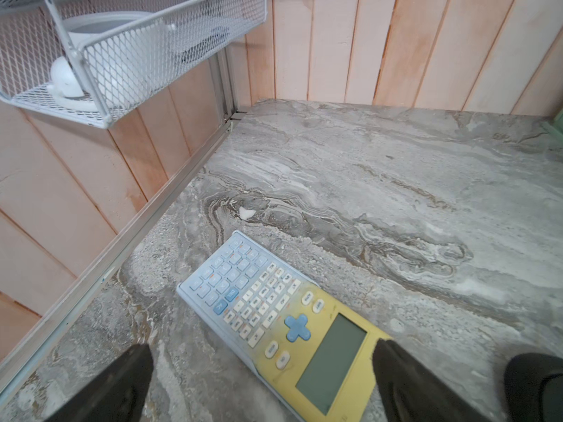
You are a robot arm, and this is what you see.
For this frame, decide whether the end effector is aligned with the calculator to within 40mm. Yes or no?
no
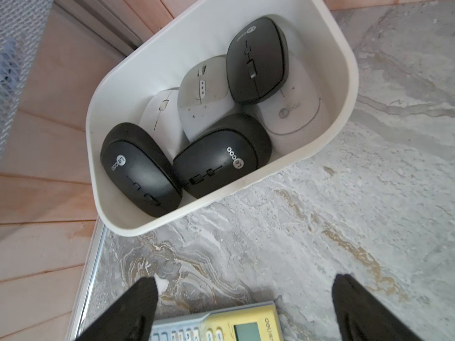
For this frame, decide whether the end effector is aligned with the black mouse at column 222, row 157 to within 10mm. Yes or no?
no
